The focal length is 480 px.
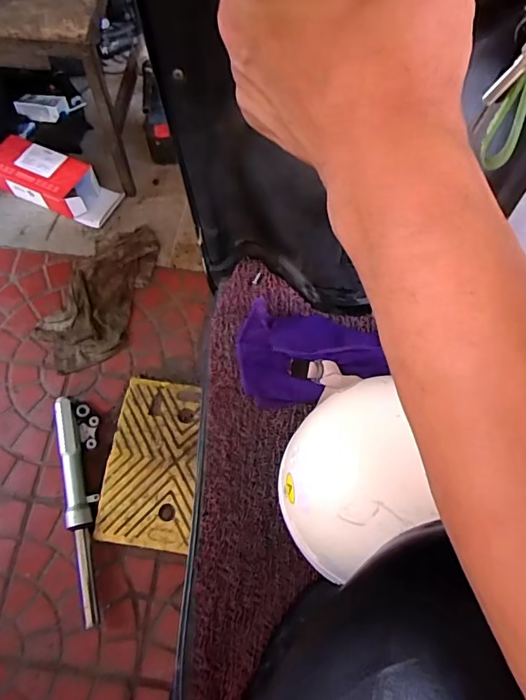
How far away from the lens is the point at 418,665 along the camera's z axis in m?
0.21

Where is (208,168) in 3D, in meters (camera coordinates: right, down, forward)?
(-0.064, -0.212, 0.553)

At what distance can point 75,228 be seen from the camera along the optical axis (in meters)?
1.06

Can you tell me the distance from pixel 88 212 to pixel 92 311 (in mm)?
254

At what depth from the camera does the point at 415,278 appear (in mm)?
156

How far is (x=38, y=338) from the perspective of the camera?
97.4 centimetres

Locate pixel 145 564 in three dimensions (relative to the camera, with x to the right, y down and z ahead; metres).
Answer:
(-0.208, 0.379, 0.844)

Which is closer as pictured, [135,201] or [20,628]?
[20,628]

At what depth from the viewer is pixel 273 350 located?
607 mm

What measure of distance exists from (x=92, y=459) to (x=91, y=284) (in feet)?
1.20

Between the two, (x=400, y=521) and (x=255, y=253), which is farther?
(x=255, y=253)

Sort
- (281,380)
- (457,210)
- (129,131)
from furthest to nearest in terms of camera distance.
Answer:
1. (129,131)
2. (281,380)
3. (457,210)

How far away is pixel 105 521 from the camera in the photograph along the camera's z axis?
84.9cm

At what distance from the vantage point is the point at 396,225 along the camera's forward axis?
6.17 inches

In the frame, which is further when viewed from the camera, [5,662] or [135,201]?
[135,201]

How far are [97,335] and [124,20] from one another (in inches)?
40.14

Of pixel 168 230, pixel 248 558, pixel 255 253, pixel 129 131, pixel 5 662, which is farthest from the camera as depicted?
pixel 129 131

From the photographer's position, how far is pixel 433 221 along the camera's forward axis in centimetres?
15.2

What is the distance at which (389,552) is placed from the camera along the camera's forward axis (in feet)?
0.89

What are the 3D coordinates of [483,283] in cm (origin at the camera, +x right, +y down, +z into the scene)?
(6.9, -2.1, 14.8)

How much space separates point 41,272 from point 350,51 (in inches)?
39.45

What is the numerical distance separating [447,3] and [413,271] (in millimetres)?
88

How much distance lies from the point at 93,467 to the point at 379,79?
0.85 m
